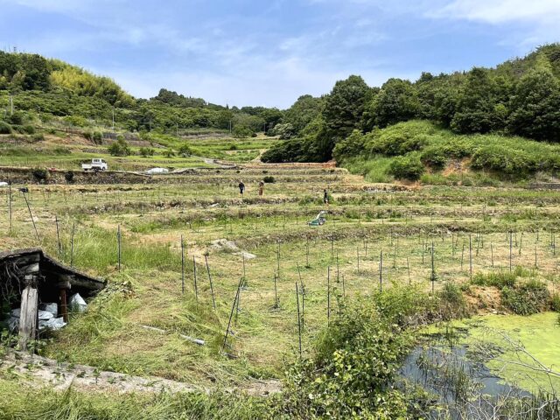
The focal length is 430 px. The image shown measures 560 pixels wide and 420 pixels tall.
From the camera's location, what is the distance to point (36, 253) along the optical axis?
20.9 feet

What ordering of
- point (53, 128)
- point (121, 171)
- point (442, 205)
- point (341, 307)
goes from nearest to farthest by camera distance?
point (341, 307)
point (442, 205)
point (121, 171)
point (53, 128)

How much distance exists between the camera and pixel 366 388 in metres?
5.44

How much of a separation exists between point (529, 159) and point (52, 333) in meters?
34.3

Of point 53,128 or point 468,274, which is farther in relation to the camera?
point 53,128

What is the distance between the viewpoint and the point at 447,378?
21.8ft

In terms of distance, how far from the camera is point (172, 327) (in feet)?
23.8

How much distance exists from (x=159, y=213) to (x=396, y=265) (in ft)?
38.1

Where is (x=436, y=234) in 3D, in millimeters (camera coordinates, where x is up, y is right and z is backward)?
(-1042, 6526, -18172)

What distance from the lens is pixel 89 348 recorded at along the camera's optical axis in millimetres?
6367

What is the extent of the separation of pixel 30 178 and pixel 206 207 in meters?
13.9

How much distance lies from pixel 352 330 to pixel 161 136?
230 ft

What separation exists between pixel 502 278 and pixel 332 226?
846 cm

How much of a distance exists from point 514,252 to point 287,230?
316 inches

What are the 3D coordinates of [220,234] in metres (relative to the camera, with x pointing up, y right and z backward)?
(-0.92, -2.19, -16.12)

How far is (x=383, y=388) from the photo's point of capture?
18.5ft

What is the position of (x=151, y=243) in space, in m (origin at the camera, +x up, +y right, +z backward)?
(-0.99, -3.77, -12.79)

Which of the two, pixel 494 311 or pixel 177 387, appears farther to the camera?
pixel 494 311

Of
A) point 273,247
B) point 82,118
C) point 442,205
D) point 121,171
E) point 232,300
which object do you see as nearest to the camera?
point 232,300

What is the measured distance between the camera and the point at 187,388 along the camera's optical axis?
17.7 ft

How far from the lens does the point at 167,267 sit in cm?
1044

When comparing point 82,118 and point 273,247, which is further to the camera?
point 82,118

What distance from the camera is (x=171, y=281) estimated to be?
376 inches
